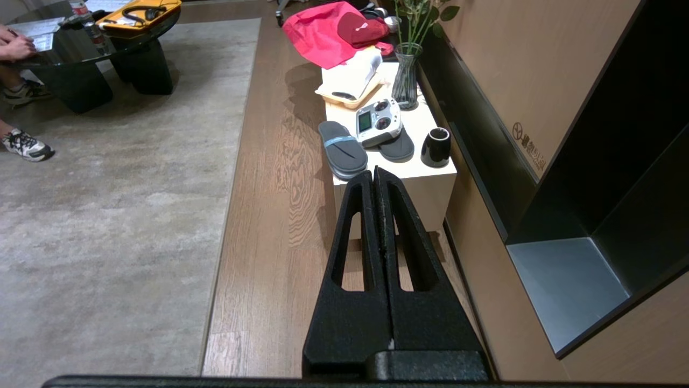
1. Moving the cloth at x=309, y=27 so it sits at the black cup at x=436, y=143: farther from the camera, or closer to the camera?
closer
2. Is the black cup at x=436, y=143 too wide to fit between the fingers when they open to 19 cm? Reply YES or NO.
NO
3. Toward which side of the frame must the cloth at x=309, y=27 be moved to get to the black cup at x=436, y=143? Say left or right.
right
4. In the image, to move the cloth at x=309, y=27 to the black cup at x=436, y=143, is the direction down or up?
down
